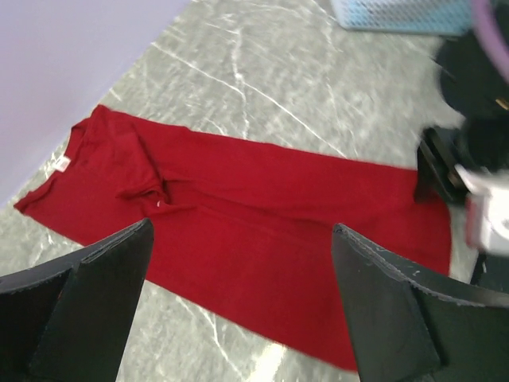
For the fingertips to be even with the red strip at 262,199, the arm must advance 7 inches.
